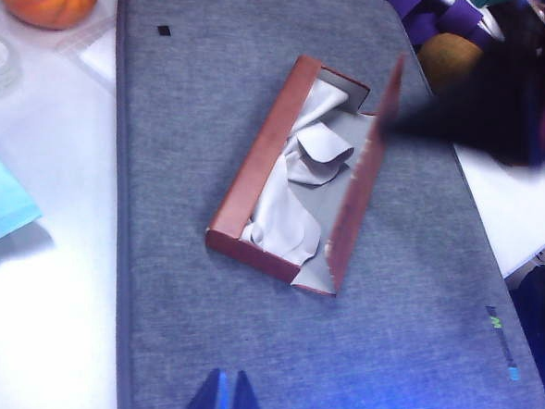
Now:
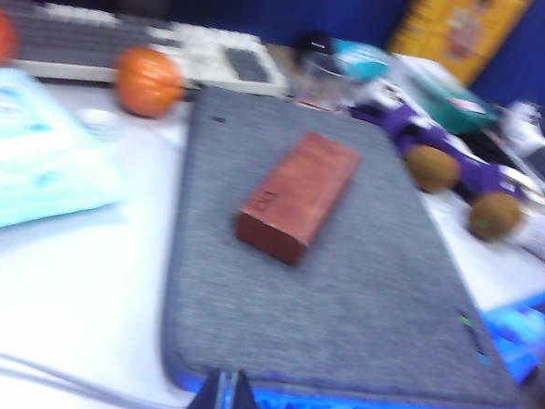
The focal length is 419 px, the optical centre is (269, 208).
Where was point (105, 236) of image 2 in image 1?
[24, 274]
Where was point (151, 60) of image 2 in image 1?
out of view
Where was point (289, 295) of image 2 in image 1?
[285, 333]
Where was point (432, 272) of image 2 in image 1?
[456, 251]
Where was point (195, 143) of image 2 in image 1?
[133, 86]
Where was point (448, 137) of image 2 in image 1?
[476, 16]
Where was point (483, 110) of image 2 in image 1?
out of view
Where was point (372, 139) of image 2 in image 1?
[378, 29]
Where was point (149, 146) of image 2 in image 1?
[66, 86]
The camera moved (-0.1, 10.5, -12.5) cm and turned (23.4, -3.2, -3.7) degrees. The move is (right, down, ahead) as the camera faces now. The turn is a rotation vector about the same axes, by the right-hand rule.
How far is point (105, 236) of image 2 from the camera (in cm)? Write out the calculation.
Match in image 1: (24, 274)
Lens distortion: small
Corrected for the turn = (24, 274) rotated by (-23.4, 3.2, 3.7) degrees = (10, 448)
Shift in y = 448 - 236 = 212 px
Pixels from centre = 448 - 208 = 240 px
Depth = (focal length · move down - pixels from centre · move ahead) / shift = (419 · 10.5 - 240 · (-12.5)) / 212 = (4399.5 - (-3000)) / 212 = 7399.5 / 212 = 34.9 cm
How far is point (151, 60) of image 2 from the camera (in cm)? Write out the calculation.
Match in image 1: out of view, so can't triangulate
Estimated depth ≈ 48.1 cm
